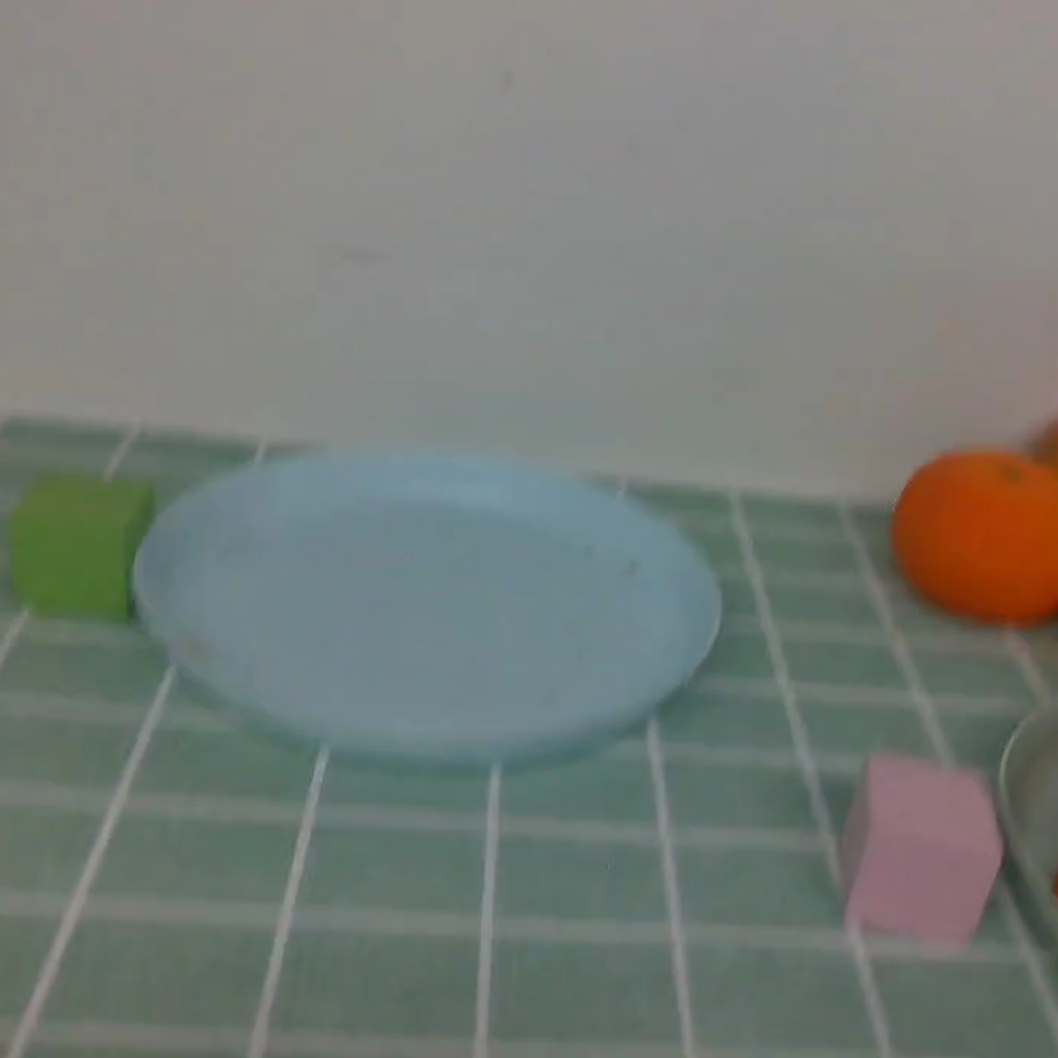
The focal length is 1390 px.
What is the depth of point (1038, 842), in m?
0.403
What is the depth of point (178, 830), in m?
0.352
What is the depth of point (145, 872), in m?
0.337
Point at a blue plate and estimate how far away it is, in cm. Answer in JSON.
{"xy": [443, 608], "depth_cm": 46.2}
